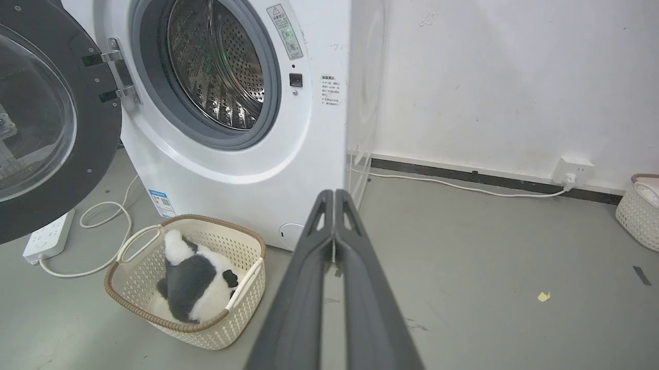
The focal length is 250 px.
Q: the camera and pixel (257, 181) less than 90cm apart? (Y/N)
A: Y
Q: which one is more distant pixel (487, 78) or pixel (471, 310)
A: pixel (487, 78)
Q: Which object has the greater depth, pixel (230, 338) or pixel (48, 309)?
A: pixel (48, 309)
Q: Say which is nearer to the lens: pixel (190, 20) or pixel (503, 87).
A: pixel (190, 20)
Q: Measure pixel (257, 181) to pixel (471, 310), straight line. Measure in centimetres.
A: roughly 58.4cm
